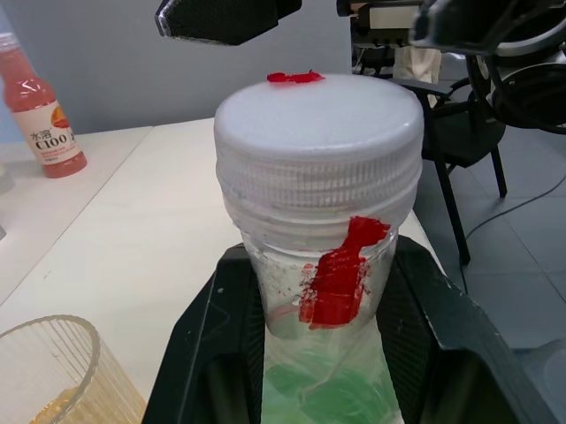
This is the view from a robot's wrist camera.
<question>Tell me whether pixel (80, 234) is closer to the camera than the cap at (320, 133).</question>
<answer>No.</answer>
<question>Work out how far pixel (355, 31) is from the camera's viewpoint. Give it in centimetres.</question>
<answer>14.5 cm.</answer>
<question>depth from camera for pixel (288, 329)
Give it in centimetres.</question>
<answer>7.5 cm.</answer>
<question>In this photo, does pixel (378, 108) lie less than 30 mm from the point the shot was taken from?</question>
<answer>No.</answer>
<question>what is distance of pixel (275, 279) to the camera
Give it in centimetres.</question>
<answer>6.7 cm.</answer>
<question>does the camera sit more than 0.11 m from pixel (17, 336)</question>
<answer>Yes.</answer>
